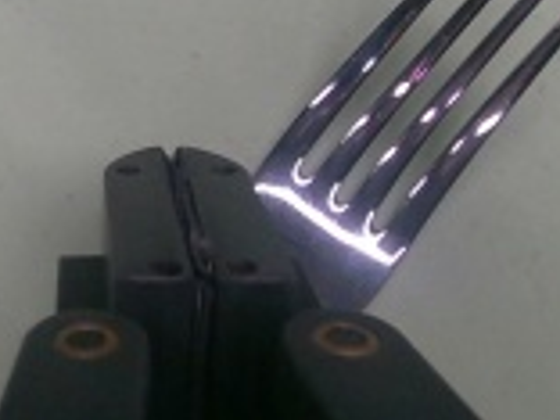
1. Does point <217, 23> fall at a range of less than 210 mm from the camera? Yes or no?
Yes.
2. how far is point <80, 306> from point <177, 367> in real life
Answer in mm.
12 mm.
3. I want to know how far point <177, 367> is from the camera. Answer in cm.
7.6 cm.
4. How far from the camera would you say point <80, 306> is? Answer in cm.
8.0 cm.
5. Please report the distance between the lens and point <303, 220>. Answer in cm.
10.7 cm.
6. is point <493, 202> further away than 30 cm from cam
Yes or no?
No.
